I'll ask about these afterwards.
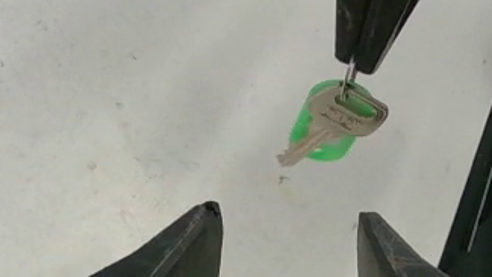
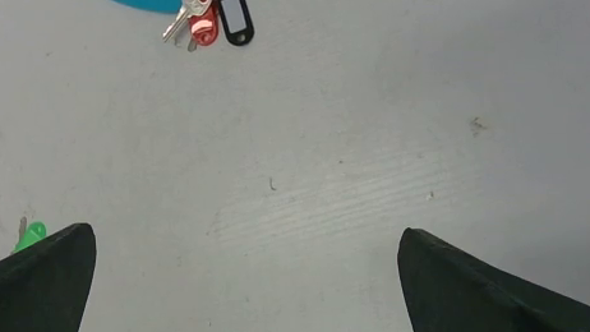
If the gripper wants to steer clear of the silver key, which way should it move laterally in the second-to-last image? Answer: left
